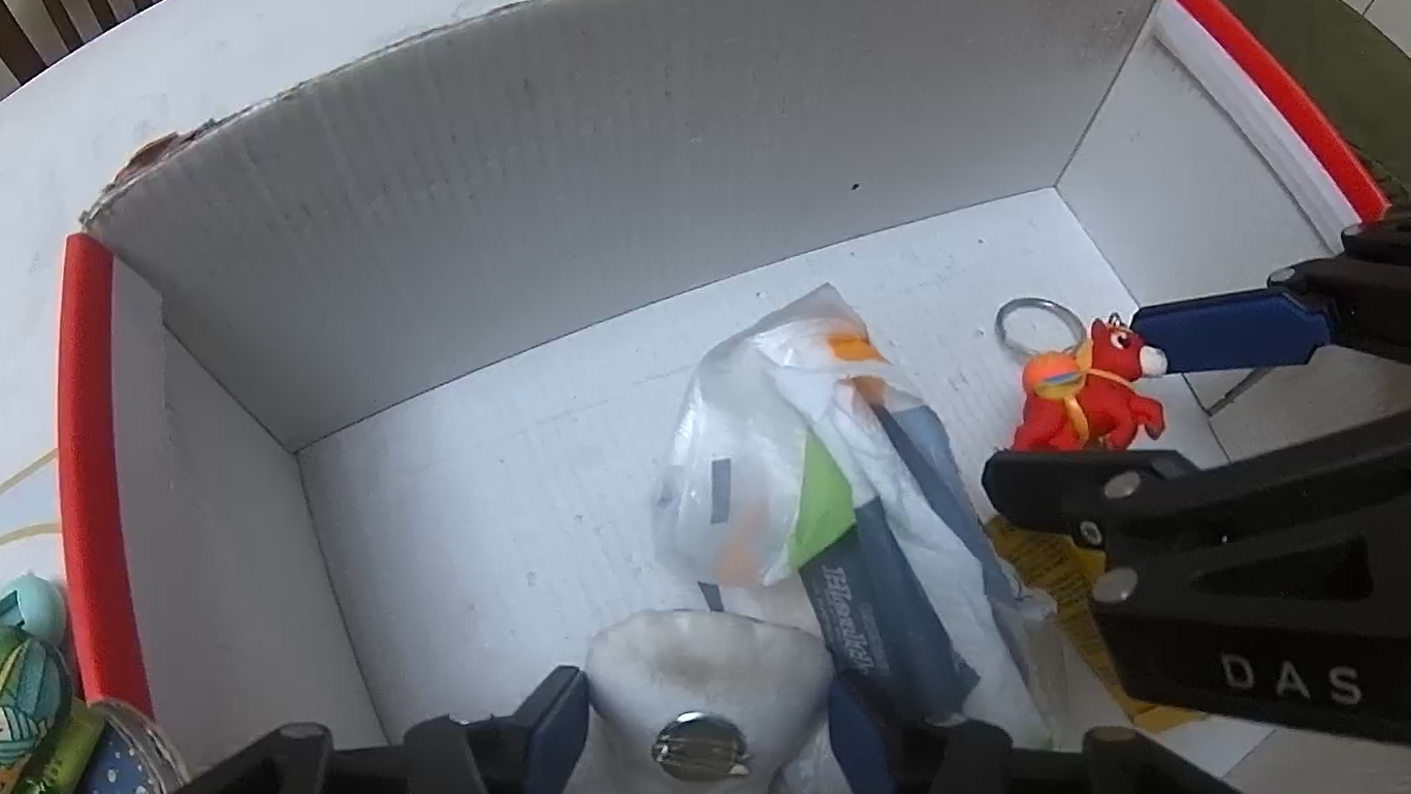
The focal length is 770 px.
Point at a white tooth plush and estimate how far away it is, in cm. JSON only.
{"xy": [761, 677], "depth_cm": 14.6}
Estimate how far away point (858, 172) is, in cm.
20.0
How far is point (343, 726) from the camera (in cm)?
15.1
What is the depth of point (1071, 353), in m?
0.17
